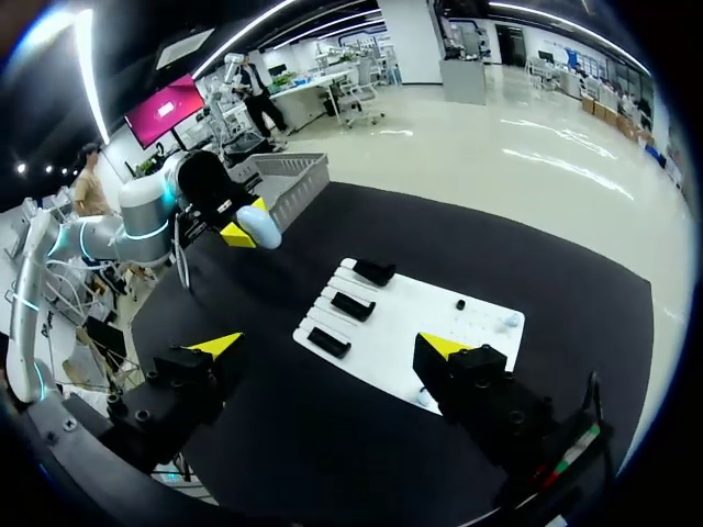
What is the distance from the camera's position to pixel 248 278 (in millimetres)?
429

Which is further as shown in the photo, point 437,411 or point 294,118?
point 294,118

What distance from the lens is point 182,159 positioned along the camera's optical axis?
0.799 ft

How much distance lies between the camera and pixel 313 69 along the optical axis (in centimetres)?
405.9

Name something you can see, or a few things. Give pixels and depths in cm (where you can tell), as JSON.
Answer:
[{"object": "basket", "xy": [288, 177]}, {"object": "board", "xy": [461, 331], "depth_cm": 25.5}]

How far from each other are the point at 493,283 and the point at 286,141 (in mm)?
3657

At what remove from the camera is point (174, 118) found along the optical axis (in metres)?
1.134

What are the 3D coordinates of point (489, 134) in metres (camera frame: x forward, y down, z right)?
(1.933, -1.370, 1.693)

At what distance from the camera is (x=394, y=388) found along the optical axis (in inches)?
9.41

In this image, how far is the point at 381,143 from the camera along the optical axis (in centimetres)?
230.8

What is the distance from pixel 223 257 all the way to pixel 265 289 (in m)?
0.177

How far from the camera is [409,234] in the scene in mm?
384

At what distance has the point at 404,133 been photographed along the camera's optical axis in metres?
2.334

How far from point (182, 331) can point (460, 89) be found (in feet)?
13.795

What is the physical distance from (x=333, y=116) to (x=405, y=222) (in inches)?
149.37

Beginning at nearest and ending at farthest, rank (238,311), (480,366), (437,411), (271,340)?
1. (480,366)
2. (437,411)
3. (271,340)
4. (238,311)

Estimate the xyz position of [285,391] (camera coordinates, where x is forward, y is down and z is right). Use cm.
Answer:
(27.4, 18.5, -7.3)

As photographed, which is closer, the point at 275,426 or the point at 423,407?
the point at 423,407
